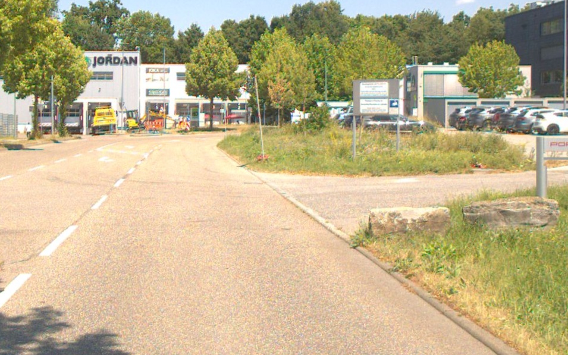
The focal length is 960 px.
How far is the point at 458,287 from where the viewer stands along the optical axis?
8523 mm

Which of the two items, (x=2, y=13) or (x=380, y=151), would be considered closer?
(x=380, y=151)

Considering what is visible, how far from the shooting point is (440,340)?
7066 mm

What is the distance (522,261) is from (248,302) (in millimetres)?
2979

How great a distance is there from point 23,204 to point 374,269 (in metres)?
8.64

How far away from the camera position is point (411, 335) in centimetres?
709

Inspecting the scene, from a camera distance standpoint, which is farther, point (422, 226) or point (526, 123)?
point (526, 123)

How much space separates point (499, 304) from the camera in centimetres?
802

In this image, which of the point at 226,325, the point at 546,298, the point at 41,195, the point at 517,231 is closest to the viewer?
the point at 226,325

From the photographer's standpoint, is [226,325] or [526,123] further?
[526,123]

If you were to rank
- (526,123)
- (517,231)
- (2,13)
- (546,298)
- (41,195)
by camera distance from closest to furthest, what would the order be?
(546,298) < (517,231) < (41,195) < (2,13) < (526,123)

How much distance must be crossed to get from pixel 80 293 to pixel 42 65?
52.3m

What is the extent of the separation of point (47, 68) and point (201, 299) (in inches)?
2057

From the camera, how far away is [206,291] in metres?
8.65

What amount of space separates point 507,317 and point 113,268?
412 centimetres

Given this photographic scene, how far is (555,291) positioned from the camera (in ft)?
27.0

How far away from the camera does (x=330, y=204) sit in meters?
18.2

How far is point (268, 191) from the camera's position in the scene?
22035 millimetres

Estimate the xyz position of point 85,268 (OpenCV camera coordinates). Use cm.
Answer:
(-202, 89, 974)

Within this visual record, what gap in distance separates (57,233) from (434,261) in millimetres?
5291

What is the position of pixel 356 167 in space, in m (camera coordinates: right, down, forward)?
(2.04, -0.28, 27.69)

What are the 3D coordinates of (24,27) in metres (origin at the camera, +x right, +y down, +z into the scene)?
(-12.19, -6.73, 43.99)

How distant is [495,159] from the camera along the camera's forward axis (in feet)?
85.7
